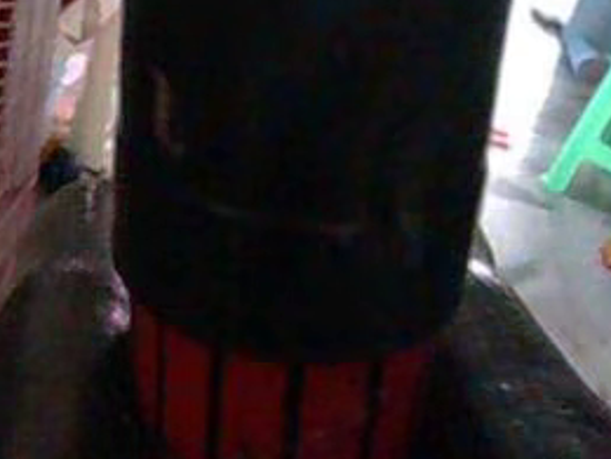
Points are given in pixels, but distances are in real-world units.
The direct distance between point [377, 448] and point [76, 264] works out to 0.03 m.
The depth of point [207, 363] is 0.06 m.
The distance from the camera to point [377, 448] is 0.07 m.
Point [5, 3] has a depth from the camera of 0.77 m.
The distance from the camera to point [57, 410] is 0.06 m.
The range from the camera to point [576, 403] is 0.07 m.
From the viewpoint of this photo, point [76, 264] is 0.07 m away.
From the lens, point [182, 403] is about 0.06 m away.
